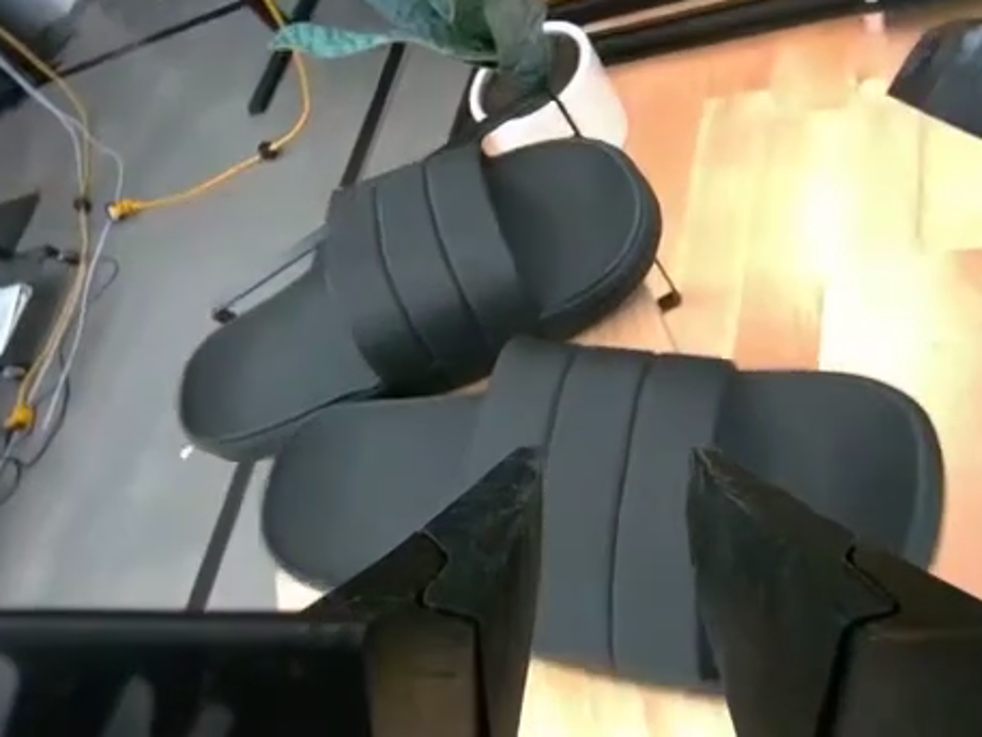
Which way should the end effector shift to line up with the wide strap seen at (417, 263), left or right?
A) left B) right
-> A)
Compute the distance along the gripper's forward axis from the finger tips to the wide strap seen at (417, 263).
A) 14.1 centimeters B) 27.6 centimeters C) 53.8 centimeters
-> A)
